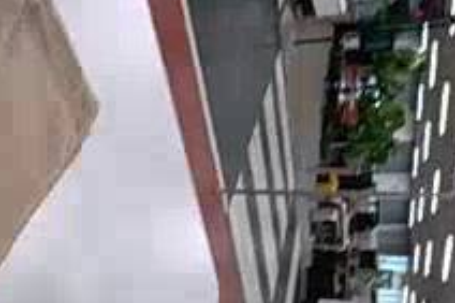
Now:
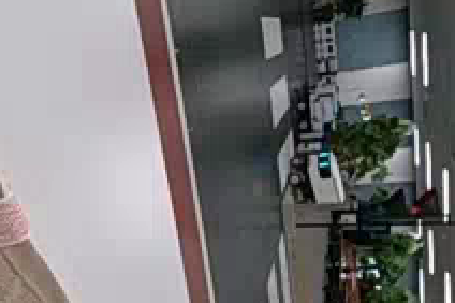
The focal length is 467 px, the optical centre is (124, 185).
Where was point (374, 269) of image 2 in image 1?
[374, 88]
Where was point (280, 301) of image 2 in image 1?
[276, 120]
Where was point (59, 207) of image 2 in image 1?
out of view
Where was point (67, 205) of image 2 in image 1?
out of view
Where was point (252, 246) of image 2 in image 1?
[247, 63]
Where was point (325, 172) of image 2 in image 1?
out of view
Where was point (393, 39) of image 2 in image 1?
out of view
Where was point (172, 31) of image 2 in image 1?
out of view
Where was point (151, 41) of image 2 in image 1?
out of view
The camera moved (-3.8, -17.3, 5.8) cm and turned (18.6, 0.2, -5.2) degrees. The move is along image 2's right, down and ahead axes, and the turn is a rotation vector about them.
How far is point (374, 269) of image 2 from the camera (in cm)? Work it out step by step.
In image 1: (374, 88)
Lens distortion: small
Corrected for the turn = (374, 88) rotated by (-18.6, -0.2, 5.2) degrees = (371, 264)
Disparity in y = 264 - 269 = -5 px, too small to triangulate
Depth by eye ≈ 1118.5 cm
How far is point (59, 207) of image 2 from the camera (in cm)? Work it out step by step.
In image 1: out of view, so can't triangulate
Depth by eye ≈ 28.9 cm
